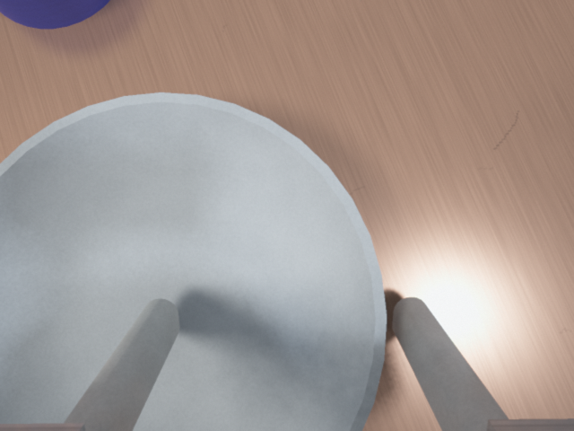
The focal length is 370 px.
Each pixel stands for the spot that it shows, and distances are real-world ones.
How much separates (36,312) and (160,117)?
76 mm

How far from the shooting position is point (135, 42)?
0.461ft

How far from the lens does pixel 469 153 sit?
0.427ft

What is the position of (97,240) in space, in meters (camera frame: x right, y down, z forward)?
(-0.065, 0.008, 0.128)

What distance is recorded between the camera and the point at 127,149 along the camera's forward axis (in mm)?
122

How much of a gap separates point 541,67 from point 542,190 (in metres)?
0.04

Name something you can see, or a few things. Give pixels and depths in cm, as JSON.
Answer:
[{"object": "bowl", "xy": [197, 246], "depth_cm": 12.7}]

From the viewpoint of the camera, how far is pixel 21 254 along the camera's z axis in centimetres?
12.1

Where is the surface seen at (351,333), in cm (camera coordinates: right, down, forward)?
(1.9, 3.4, 10.9)

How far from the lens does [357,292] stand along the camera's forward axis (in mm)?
108

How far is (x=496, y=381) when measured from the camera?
121 millimetres

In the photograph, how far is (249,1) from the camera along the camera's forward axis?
14.0cm

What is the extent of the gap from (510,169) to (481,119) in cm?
2.0

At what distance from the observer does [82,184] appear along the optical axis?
0.12 m

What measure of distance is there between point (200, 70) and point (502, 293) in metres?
0.13
